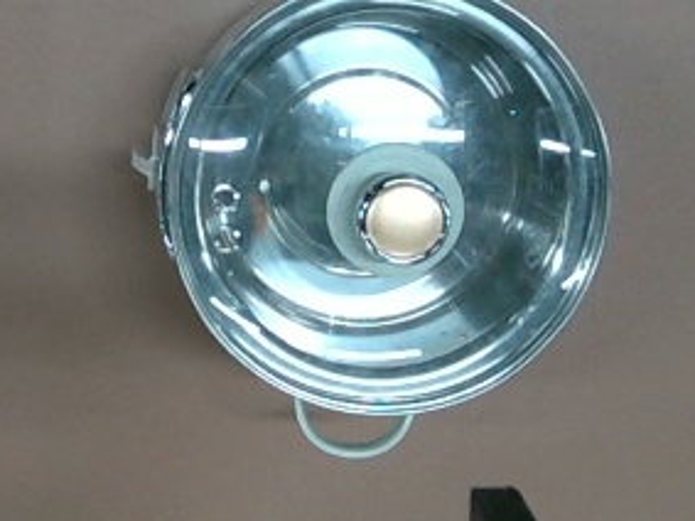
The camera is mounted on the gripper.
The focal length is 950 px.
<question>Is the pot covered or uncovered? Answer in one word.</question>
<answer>Covered</answer>
<question>Who's closer to the camera, the point at (349, 448) or the lidded steel pot near (384, 197)?</question>
<answer>Going with the lidded steel pot near (384, 197).</answer>
<question>In the actual world, the lidded steel pot near (384, 197) is how far from the point at (563, 303)? Give it in cm. Roughly is fine.</question>
<answer>Approximately 14 cm.</answer>
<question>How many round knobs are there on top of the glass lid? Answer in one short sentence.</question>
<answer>There is one knob on the lid.</answer>
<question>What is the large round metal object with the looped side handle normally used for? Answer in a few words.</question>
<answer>Cooking food</answer>
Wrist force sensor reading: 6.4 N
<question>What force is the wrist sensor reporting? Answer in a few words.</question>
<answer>6.4 N</answer>
